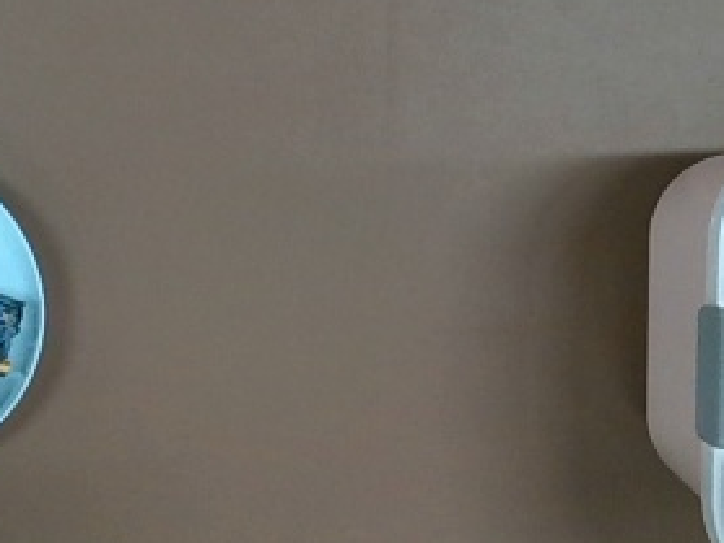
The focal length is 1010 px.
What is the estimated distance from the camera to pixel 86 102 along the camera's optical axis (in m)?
0.56

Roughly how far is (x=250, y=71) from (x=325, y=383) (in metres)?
0.19

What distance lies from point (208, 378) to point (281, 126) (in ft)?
0.50

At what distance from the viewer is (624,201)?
1.987 feet

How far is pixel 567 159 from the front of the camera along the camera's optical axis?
0.60 metres

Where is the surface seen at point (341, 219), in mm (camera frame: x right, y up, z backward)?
(-13, 30, -585)

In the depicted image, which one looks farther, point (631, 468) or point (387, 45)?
point (631, 468)

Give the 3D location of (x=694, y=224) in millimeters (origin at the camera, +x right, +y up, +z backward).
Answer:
(157, 22, -496)

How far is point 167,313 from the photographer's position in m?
0.58

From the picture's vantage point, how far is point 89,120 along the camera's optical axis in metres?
0.56

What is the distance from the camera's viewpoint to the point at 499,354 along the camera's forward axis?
1.990ft

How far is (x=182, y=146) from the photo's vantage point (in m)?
0.57

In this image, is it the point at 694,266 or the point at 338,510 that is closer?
the point at 694,266

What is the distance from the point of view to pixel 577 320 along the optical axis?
0.61 meters

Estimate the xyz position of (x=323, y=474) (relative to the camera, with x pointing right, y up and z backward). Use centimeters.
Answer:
(-2.4, -12.1, -60.1)

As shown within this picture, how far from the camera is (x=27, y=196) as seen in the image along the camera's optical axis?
55.9 cm

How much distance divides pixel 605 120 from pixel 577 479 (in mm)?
214

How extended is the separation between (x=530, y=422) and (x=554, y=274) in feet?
0.29

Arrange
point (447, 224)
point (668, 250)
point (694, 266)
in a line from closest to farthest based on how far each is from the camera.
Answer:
point (694, 266)
point (668, 250)
point (447, 224)

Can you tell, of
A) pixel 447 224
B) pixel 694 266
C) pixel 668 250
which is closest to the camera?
pixel 694 266

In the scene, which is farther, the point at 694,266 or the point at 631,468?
the point at 631,468

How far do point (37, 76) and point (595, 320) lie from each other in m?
0.35

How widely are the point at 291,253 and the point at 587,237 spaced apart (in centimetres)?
17.4
